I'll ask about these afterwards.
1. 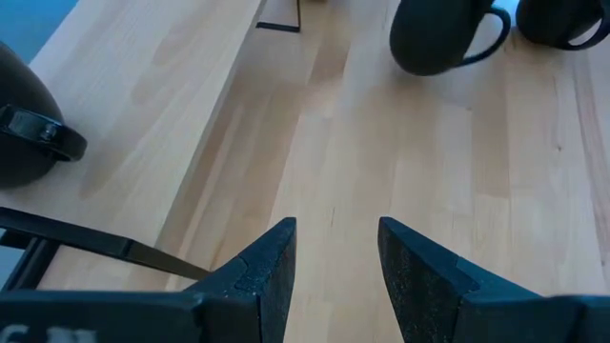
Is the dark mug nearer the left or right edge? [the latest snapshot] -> Left.
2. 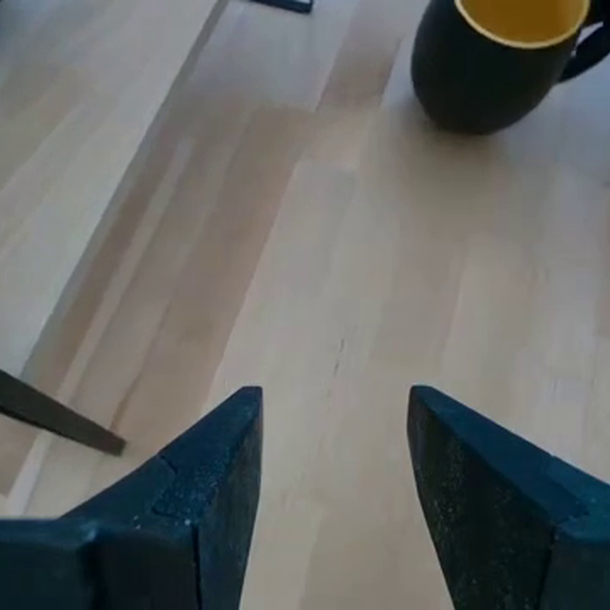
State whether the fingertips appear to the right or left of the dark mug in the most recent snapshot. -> Left.
